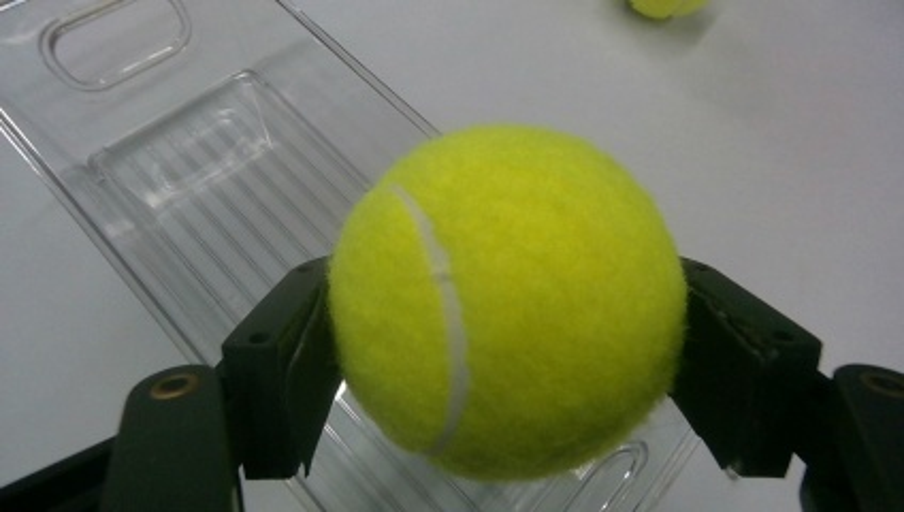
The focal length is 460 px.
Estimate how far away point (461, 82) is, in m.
0.258
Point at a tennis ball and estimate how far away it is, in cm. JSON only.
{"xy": [506, 278], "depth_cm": 6.4}
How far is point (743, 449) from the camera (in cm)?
7.1
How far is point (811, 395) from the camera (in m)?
0.067
